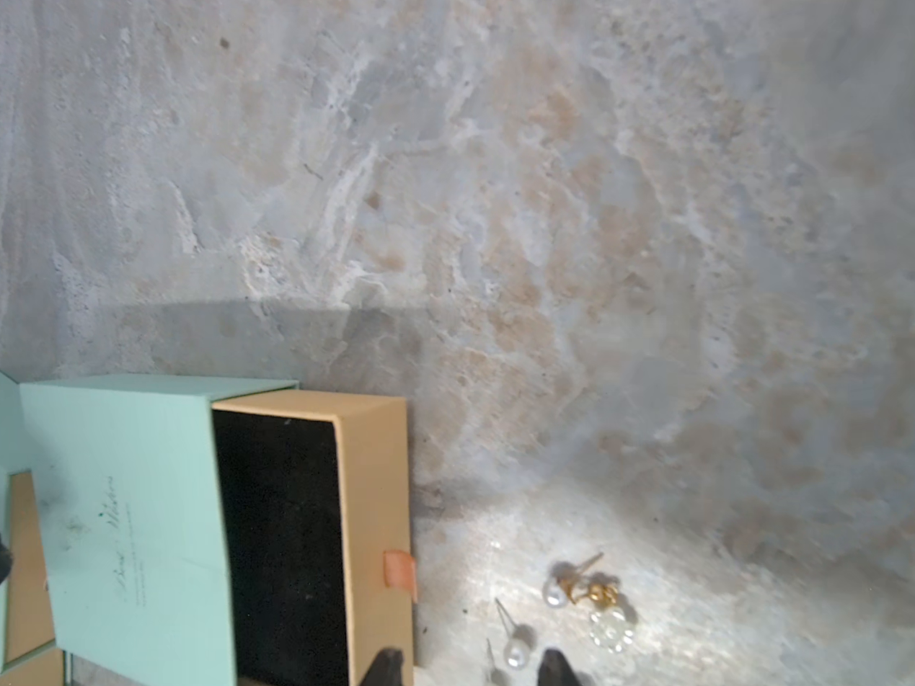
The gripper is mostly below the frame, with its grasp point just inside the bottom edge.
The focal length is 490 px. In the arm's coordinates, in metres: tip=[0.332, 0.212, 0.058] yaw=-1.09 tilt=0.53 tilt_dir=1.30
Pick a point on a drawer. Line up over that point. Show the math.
Drawer: at (370, 494)
Going straight down, the gripper lands at: (542, 577)
Offset right in the image ≈ -0.040 m
Offset up in the image ≈ 0.024 m
Image right, in the arm's axes = (cos(yaw), sin(yaw)) = (cos(-1.09), sin(-1.09)) = (0.462, -0.887)
Image up, in the arm's axes = (-sin(yaw), cos(yaw)) = (0.887, 0.462)
Move = offset right × image right + offset up × image up = -0.040 × (0.462, -0.887) + 0.024 × (0.887, 0.462) = (0.003, 0.047) m
Goal = tip + move = (0.332, 0.212) + (0.003, 0.047) = (0.335, 0.259) m
Distance to move = √(0.003² + 0.047²) = 0.047 m
Lined up before the move (within 0.02 m)? 0.047 ≥ 0.02, so no
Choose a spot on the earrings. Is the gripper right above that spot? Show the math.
Earrings: at (516, 653)
Going straight down, the gripper lands at: (542, 577)
Offset right in the image ≈ -0.006 m
Offset up in the image ≈ -0.020 m
Image right, in the arm's axes = (cos(yaw), sin(yaw)) = (cos(-1.09), sin(-1.09)) = (0.462, -0.887)
Image up, in the arm's axes = (-sin(yaw), cos(yaw)) = (0.887, 0.462)
Move = offset right × image right + offset up × image up = -0.006 × (0.462, -0.887) + (-0.020) × (0.887, 0.462) = (-0.021, -0.004) m
Goal = tip + move = (0.332, 0.212) + (-0.021, -0.004) = (0.311, 0.208) m
Distance to move = √((-0.021)² + (-0.004)²) = 0.021 m
Lined up (within 0.02 m)? 0.021 ≥ 0.02, so no
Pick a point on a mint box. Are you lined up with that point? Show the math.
Mint box: at (135, 537)
Going straight down, the gripper lands at: (542, 577)
Offset right in the image ≈ -0.119 m
Offset up in the image ≈ 0.005 m
Image right, in the arm's axes = (cos(yaw), sin(yaw)) = (cos(-1.09), sin(-1.09)) = (0.462, -0.887)
Image up, in the arm's axes = (-sin(yaw), cos(yaw)) = (0.887, 0.462)
Move = offset right × image right + offset up × image up = -0.119 × (0.462, -0.887) + 0.005 × (0.887, 0.462) = (-0.051, 0.108) m
Goal = tip + move = (0.332, 0.212) + (-0.051, 0.108) = (0.281, 0.320) m
Distance to move = √((-0.051)² + 0.108²) = 0.119 m
Lined up (within 0.02 m)? 0.119 ≥ 0.02, so no
